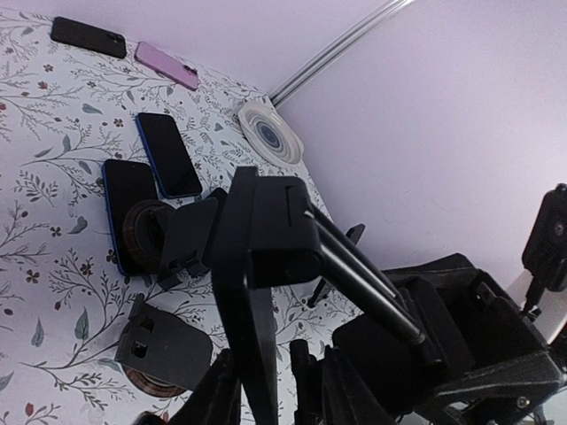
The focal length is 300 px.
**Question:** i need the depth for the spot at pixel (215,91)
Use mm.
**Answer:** 620 millimetres

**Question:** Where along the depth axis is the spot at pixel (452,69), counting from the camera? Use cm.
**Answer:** 59.1 centimetres

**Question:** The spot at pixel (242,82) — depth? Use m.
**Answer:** 0.747 metres

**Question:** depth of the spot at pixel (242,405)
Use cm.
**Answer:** 30.2 centimetres

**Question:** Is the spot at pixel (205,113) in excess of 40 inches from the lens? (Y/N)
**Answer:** N

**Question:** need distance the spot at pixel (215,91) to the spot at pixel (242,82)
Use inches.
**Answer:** 6.0 inches

